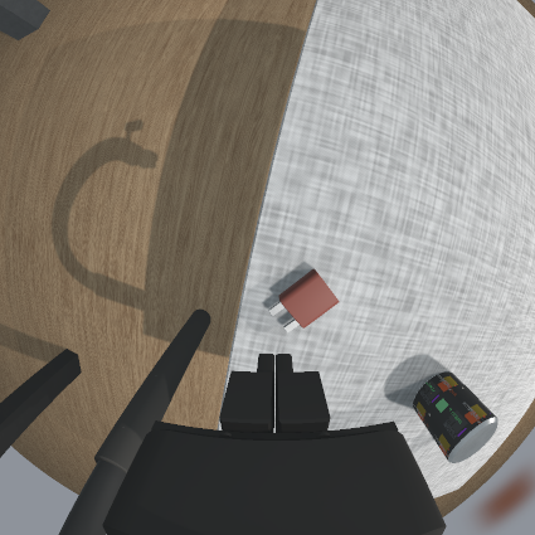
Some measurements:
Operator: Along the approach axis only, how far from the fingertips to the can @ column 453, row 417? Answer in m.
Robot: about 0.025 m
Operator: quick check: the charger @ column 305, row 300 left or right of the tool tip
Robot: right
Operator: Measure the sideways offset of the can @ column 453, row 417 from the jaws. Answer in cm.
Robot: 19.7 cm to the right
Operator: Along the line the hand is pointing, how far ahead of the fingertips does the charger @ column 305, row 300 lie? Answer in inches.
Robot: about 3.1 in
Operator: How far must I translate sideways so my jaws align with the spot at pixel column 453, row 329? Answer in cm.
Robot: 22.2 cm to the right
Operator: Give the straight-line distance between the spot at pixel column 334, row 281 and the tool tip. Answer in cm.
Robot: about 11.6 cm
